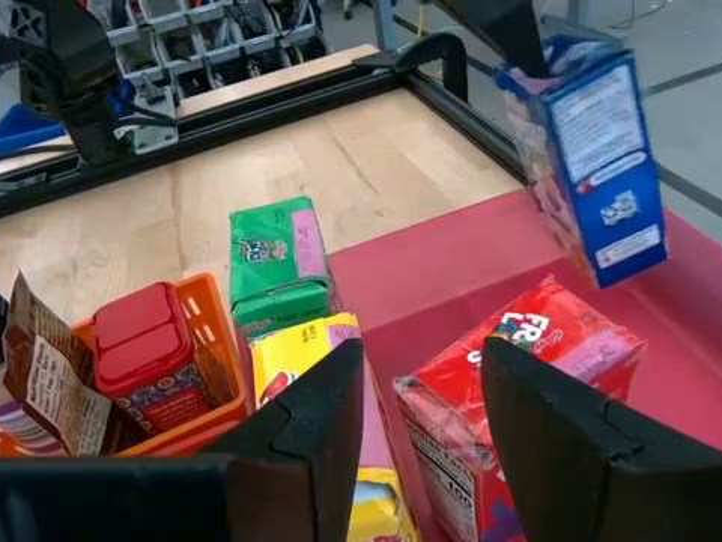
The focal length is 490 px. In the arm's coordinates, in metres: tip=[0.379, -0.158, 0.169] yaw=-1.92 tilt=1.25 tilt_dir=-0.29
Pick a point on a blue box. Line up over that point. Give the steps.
Blue box: at (576, 118)
Where the gripper would land: below the image
Error right in the image ≈ 0.079 m
Error up in the image ≈ 0.140 m
Image right, in the arm's axes = (cos(yaw), sin(yaw)) = (cos(-1.92), sin(-1.92)) = (-0.342, -0.940)
Image up, in the arm's axes = (-sin(yaw), cos(yaw)) = (0.940, -0.342)
Move = error right × image right + error up × image up = 0.079 × (-0.342, -0.940) + 0.140 × (0.940, -0.342) = (0.105, -0.122) m
Goal = tip + move = (0.379, -0.158) + (0.105, -0.122) = (0.484, -0.280) m
Length of the move = √(0.105² + (-0.122)²) = 0.161 m
Lined up before moving (within 0.02 m)? 0.161 ≥ 0.02, so no
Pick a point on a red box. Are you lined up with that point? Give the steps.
Red box: at (546, 321)
Where the gripper would land: below the image
Error right in the image ≈ 0.040 m
Error up in the image ≈ 0.042 m
Image right, in the arm's axes = (cos(yaw), sin(yaw)) = (cos(-1.92), sin(-1.92)) = (-0.342, -0.940)
Image up, in the arm's axes = (-sin(yaw), cos(yaw)) = (0.940, -0.342)
Move = error right × image right + error up × image up = 0.040 × (-0.342, -0.940) + 0.042 × (0.940, -0.342) = (0.026, -0.052) m
Goal = tip + move = (0.379, -0.158) + (0.026, -0.052) = (0.405, -0.210) m
Length of the move = √(0.026² + (-0.052)²) = 0.058 m
Lined up (within 0.02 m)? 0.058 ≥ 0.02, so no
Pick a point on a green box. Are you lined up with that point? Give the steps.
Green box: at (283, 285)
Where the gripper would land: below the image
Error right in the image ≈ -0.055 m
Error up in the image ≈ 0.078 m
Image right, in the arm's axes = (cos(yaw), sin(yaw)) = (cos(-1.92), sin(-1.92)) = (-0.342, -0.940)
Image up, in the arm's axes = (-sin(yaw), cos(yaw)) = (0.940, -0.342)
Move = error right × image right + error up × image up = -0.055 × (-0.342, -0.940) + 0.078 × (0.940, -0.342) = (0.092, 0.025) m
Goal = tip + move = (0.379, -0.158) + (0.092, 0.025) = (0.471, -0.133) m
Length of the move = √(0.092² + 0.025²) = 0.095 m
Lined up (within 0.02 m)? 0.095 ≥ 0.02, so no
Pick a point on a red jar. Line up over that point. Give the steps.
Red jar: at (155, 363)
Where the gripper would land: below the image
Error right in the image ≈ -0.130 m
Error up in the image ≈ 0.079 m
Image right, in the arm's axes = (cos(yaw), sin(yaw)) = (cos(-1.92), sin(-1.92)) = (-0.342, -0.940)
Image up, in the arm's axes = (-sin(yaw), cos(yaw)) = (0.940, -0.342)
Move = error right × image right + error up × image up = -0.130 × (-0.342, -0.940) + 0.079 × (0.940, -0.342) = (0.119, 0.095) m
Goal = tip + move = (0.379, -0.158) + (0.119, 0.095) = (0.498, -0.063) m
Length of the move = √(0.119² + 0.095²) = 0.152 m
Lined up before moving (within 0.02 m)? 0.152 ≥ 0.02, so no
